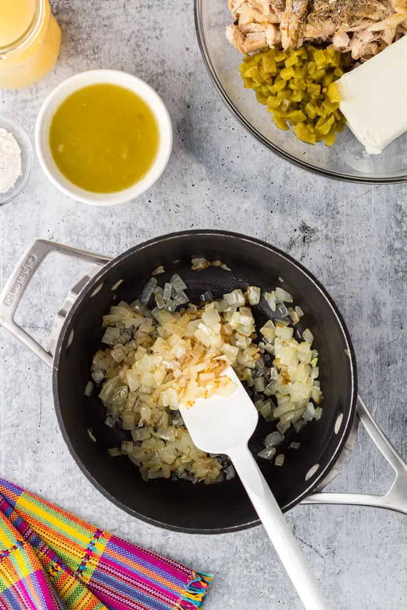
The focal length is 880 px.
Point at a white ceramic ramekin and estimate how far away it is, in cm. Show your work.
Location: (111, 80)
Opposite edges: (35, 147), (169, 123)
Size in pixels = √((169 − 35)² + (147 − 123)²) = 136 px
True size ≈ 10.8 cm
Depth = focal length × true size / size in pixels = 880 × 10.8 / 136 = 69.9 cm
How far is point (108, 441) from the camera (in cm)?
71.5
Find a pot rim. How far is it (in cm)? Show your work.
Location: (243, 239)
Opposite edges: (69, 312), (345, 439)
Size in pixels = √((345 − 69)² + (439 − 312)²) = 304 px
True size ≈ 21.9 cm
Depth = focal length × true size / size in pixels = 880 × 21.9 / 304 = 63.4 cm
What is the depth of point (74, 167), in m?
0.71
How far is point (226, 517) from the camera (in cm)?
66.4
